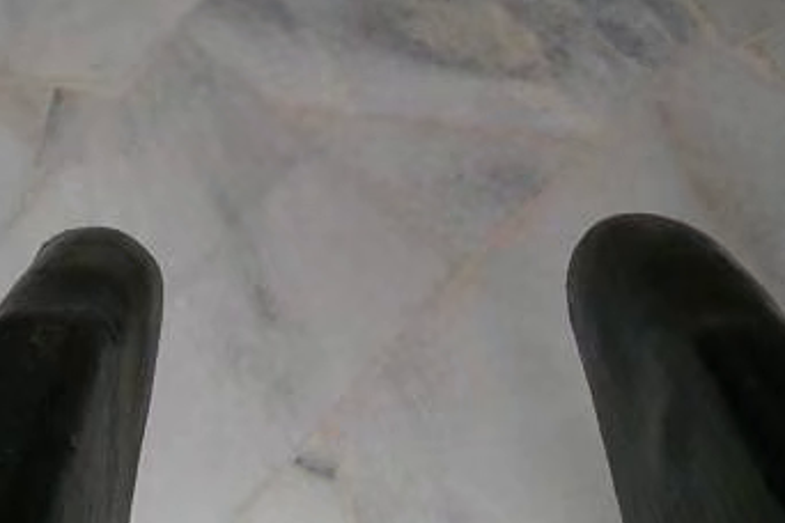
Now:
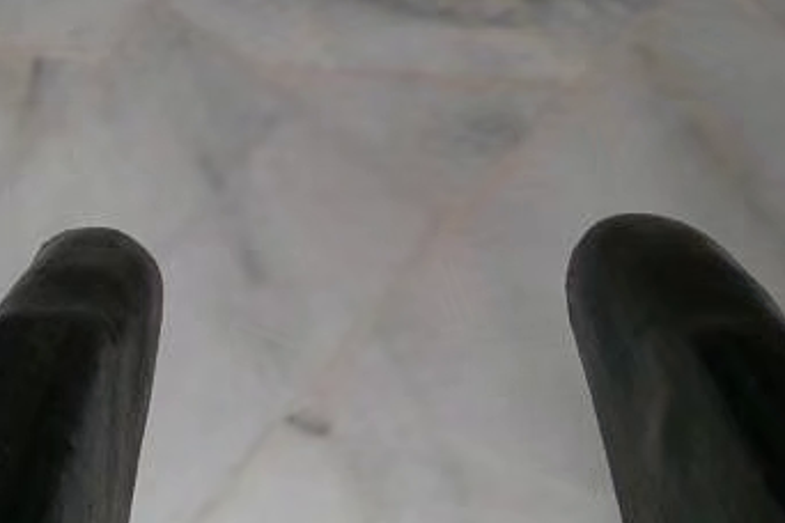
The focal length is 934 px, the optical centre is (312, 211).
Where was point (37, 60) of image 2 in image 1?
[58, 91]
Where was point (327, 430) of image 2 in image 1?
[333, 472]
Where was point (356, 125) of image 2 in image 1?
[375, 169]
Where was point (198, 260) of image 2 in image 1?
[211, 296]
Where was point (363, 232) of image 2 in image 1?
[378, 276]
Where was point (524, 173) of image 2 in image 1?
[540, 224]
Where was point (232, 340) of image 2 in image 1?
[242, 378]
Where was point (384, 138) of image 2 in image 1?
[402, 184]
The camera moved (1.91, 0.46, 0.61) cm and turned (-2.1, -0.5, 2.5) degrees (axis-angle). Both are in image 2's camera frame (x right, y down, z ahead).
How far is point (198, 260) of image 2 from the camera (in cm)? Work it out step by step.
Match in image 1: (211, 296)
Lens distortion: small
Without the rotation = (211, 296) rotated by (2.1, 0.5, -2.5) degrees = (223, 266)
Parallax in x = 223 - 198 = 25 px
Pixels from centre = 223 - 312 = -89 px
Depth = (focal length * move right - pixels from centre * move ahead) / parallax = (934 * 1.91 - (-89) * 0.61) / 25 = (1783.94 - (-54.29)) / 25 = 1838.23 / 25 = 73.5 cm
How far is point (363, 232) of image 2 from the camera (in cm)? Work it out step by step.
Match in image 1: (378, 276)
Lens distortion: small
Without the rotation = (378, 276) rotated by (2.1, 0.5, -2.5) degrees = (388, 239)
Parallax in x = 388 - 363 = 25 px
Pixels from centre = 388 - 312 = 76 px
Depth = (focal length * move right - pixels from centre * move ahead) / parallax = (934 * 1.91 - 76 * 0.61) / 25 = (1783.94 - 46.36) / 25 = 1737.58 / 25 = 69.5 cm
